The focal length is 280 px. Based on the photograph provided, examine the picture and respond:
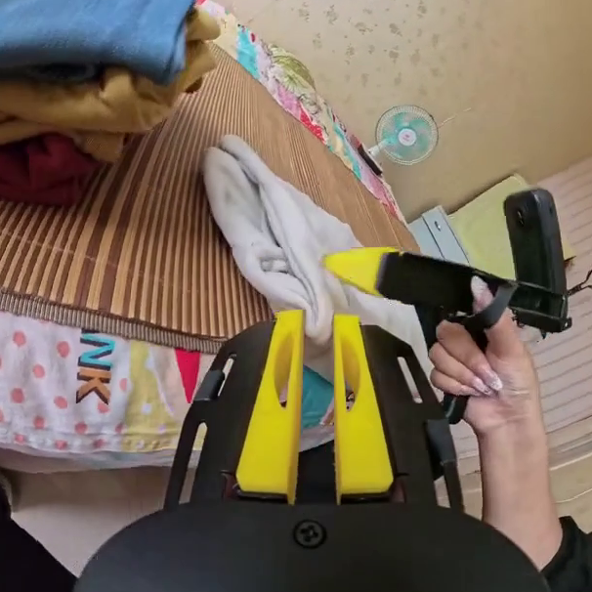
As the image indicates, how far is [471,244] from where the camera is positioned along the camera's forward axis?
6.709 feet

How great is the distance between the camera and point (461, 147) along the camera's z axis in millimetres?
1679

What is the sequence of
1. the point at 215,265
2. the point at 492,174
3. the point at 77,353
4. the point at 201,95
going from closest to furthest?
the point at 77,353, the point at 215,265, the point at 201,95, the point at 492,174

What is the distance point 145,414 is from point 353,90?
1785 mm

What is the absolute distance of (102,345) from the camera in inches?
5.84

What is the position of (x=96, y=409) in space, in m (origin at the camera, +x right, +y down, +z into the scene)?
(-0.124, 0.066, 0.136)

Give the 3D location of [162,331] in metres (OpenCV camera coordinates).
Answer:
(-0.095, 0.024, 0.184)

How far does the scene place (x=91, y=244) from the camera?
166mm

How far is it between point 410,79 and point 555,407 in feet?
8.75

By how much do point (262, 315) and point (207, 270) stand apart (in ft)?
0.22

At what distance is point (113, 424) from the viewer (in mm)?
143

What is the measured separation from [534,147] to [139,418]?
9.412ft

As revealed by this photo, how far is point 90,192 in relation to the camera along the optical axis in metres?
0.18

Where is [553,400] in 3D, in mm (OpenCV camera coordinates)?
(2128, 828, 1549)

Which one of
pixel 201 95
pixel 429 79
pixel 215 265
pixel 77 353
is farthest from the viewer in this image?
pixel 429 79

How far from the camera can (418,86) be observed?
50.91 inches

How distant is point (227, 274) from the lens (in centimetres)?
25.7

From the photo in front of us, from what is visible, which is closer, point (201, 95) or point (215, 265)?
point (215, 265)

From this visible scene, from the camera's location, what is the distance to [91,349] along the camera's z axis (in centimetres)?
14.2

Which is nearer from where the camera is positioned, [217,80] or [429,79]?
[217,80]

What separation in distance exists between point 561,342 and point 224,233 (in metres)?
2.65

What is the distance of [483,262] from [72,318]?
8.174ft

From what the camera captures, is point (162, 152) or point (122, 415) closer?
point (122, 415)
